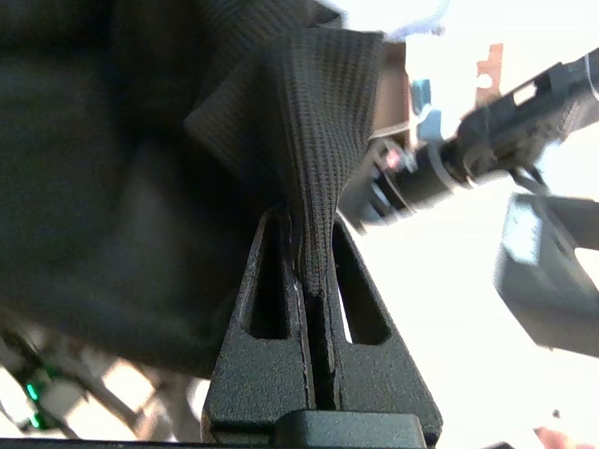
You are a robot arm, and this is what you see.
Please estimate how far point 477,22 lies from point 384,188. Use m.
1.217
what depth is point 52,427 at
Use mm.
700
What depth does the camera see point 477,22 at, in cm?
147.3
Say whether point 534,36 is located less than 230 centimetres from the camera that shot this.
yes
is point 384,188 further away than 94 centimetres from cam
no
